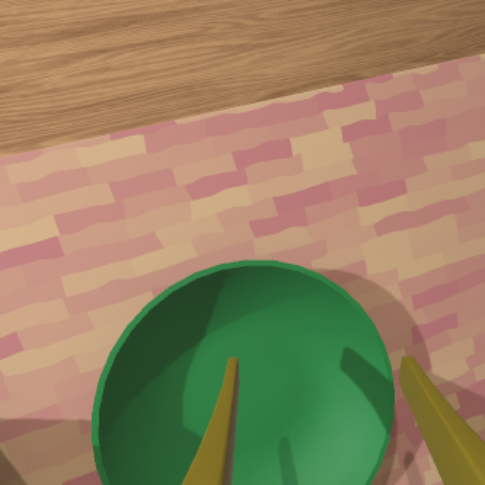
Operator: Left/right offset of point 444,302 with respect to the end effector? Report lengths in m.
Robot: 0.099 m to the right.
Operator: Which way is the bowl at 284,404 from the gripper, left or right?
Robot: Left.
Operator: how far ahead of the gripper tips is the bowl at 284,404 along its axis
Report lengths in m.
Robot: Approx. 0.044 m.
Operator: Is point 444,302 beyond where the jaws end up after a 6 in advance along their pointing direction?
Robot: Nope.
